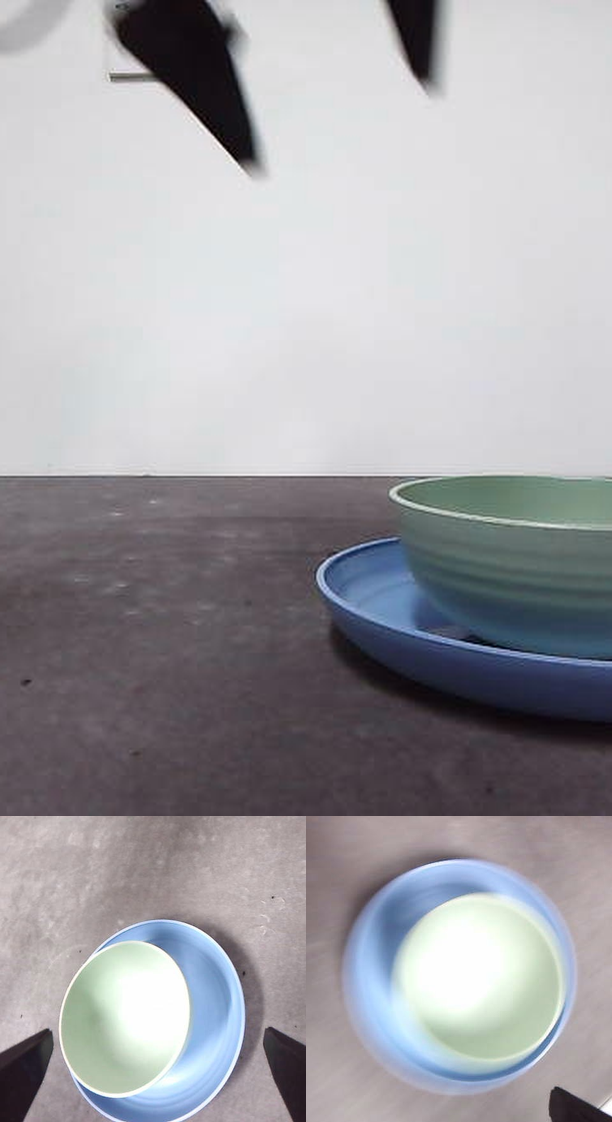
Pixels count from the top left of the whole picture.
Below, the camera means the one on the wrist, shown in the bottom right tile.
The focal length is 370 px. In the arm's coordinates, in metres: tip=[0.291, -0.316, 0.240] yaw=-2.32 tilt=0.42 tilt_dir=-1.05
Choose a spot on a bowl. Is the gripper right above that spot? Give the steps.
Bowl: pixel (478, 978)
Going straight down, the gripper lands at: (385, 1053)
Gap right in the picture ≈ 0.087 m
Gap up in the picture ≈ 0.070 m
Picture right, in the arm's axes = (cos(yaw), sin(yaw)) = (cos(-2.32), sin(-2.32)) = (-0.681, -0.732)
Picture up, in the arm's axes = (-sin(yaw), cos(yaw)) = (0.732, -0.681)
Move = gap right × picture right + gap up × picture up = 0.087 × (-0.681, -0.732) + 0.070 × (0.732, -0.681) = (-0.008, -0.111) m
New position = tip + move = (0.291, -0.316) + (-0.008, -0.111) = (0.283, -0.427) m
Length of the move = √((-0.008)² + (-0.111)²) = 0.111 m
Lined up (within 0.02 m)? 0.111 ≥ 0.02, so no
